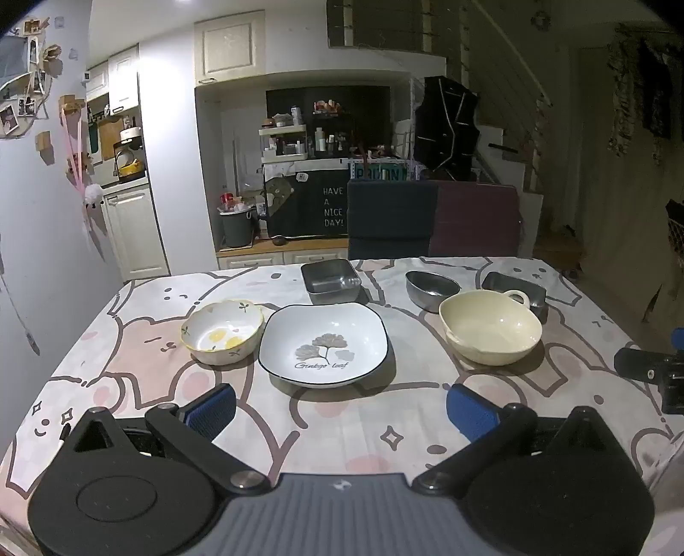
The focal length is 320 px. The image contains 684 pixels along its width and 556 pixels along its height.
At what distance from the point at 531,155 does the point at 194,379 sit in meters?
2.633

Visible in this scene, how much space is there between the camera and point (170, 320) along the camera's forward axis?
0.585 meters

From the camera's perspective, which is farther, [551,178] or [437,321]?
[551,178]

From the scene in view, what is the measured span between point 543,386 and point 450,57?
2223 mm

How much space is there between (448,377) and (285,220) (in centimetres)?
202.9

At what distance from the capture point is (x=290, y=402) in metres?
0.413

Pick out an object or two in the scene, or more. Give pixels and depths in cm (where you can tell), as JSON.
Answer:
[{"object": "square steel dish", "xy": [331, 282]}, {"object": "oval steel bowl", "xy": [430, 287]}, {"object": "rectangular steel tray", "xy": [500, 283], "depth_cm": 62.1}, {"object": "white ginkgo-leaf plate", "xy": [324, 344], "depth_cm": 51.3}, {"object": "small flower-painted bowl", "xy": [222, 332], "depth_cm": 53.5}, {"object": "cream two-handled bowl", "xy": [492, 327], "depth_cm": 53.0}]

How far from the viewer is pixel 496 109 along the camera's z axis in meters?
1.759

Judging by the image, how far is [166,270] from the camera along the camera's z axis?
7.480 feet

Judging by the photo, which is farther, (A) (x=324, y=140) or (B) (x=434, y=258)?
(A) (x=324, y=140)

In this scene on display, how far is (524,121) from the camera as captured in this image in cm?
179.7

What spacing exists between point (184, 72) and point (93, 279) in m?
1.542

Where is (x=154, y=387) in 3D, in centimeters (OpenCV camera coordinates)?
(-29.0, 11.6, 42.7)

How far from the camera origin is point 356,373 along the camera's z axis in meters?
0.445

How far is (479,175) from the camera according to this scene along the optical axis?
6.626 ft

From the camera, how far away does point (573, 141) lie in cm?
214.2

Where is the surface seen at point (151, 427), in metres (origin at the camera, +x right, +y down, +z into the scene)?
(-0.055, 0.034, 0.077)

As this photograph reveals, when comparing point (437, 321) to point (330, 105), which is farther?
point (330, 105)
